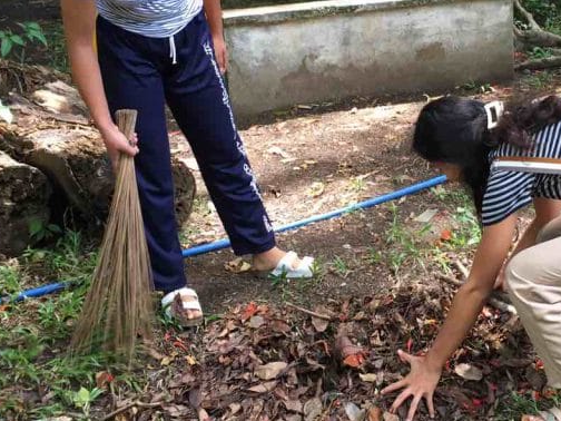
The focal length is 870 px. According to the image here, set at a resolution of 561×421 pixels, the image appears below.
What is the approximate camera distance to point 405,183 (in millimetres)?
4243

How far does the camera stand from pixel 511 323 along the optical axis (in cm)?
290

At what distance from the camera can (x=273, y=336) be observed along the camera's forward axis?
118 inches

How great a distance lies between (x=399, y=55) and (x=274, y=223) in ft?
6.29

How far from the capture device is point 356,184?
4.30 metres

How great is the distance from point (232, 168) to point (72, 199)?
0.90 metres

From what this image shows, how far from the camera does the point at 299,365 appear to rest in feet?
9.43

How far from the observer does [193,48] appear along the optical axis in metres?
2.97

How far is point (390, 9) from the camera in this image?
17.3ft

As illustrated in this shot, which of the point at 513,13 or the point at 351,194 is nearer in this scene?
the point at 351,194

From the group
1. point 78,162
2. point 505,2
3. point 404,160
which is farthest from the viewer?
point 505,2

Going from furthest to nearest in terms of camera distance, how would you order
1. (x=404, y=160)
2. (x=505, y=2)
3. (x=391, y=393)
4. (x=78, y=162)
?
(x=505, y=2)
(x=404, y=160)
(x=78, y=162)
(x=391, y=393)

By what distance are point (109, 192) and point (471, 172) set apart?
1.91m

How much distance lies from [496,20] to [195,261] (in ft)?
9.11

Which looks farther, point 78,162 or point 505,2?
point 505,2

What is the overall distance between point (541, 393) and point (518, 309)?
0.46 meters

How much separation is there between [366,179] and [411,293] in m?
1.30

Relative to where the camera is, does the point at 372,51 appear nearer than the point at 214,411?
No

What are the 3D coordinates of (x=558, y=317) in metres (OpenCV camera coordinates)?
(0.74, 0.29, 2.29)

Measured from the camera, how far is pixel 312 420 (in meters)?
2.68

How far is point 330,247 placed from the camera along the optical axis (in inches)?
146

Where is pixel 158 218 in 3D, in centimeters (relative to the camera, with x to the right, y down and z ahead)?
(-41, 2, 307)

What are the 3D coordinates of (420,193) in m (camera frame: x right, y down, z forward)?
(0.67, -0.08, 4.11)
